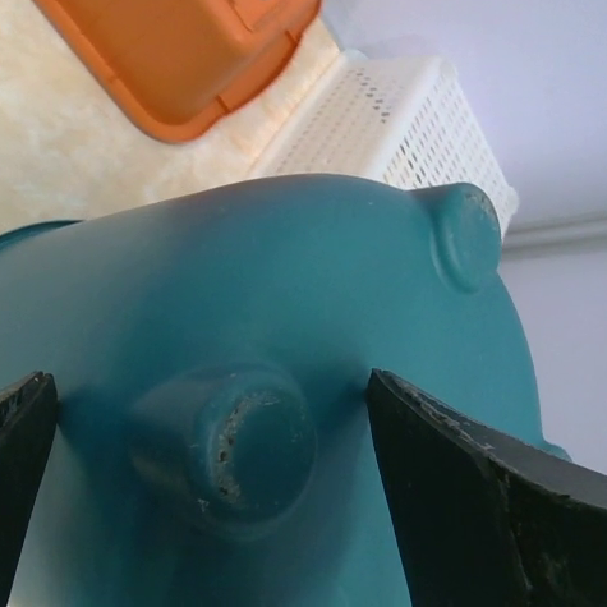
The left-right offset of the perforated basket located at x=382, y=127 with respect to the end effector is 13.3 cm to the right.
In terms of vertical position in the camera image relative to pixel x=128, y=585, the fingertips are further up.
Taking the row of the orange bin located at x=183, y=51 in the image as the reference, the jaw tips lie below it.
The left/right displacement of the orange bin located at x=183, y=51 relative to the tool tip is 2.4 cm to the left.
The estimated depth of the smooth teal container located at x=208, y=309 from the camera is 13.3 cm.
